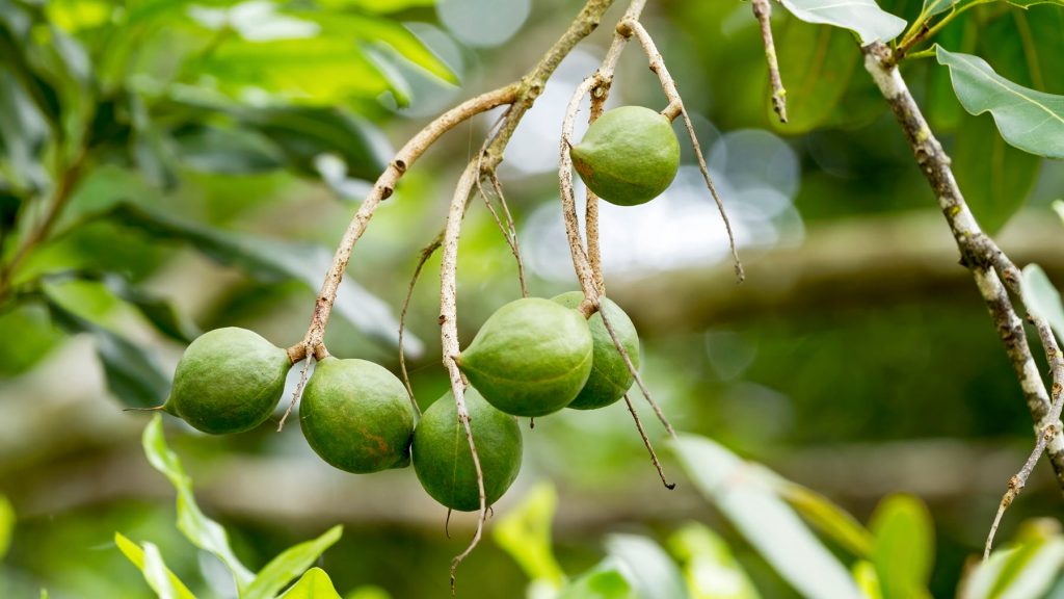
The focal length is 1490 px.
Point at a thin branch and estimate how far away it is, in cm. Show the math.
Location: (452, 335)
Opposite edges: (452, 591), (466, 168)
Apparent span = √((466 − 452)² + (591 − 168)²) = 423 px
Actual span ≈ 9.5 cm
Distance = focal length × actual span ÷ apparent span = 1490 × 9.5 ÷ 423 = 33.5 cm
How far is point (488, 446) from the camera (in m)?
0.35
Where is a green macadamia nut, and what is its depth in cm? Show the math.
Location: (530, 357)
Opposite edges: (469, 379), (590, 336)
Apparent span = √((590 − 469)² + (379 − 336)²) = 128 px
Actual span ≈ 2.8 cm
Distance = focal length × actual span ÷ apparent span = 1490 × 2.8 ÷ 128 = 32.6 cm
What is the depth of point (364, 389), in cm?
34.2
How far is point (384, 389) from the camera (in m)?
0.34
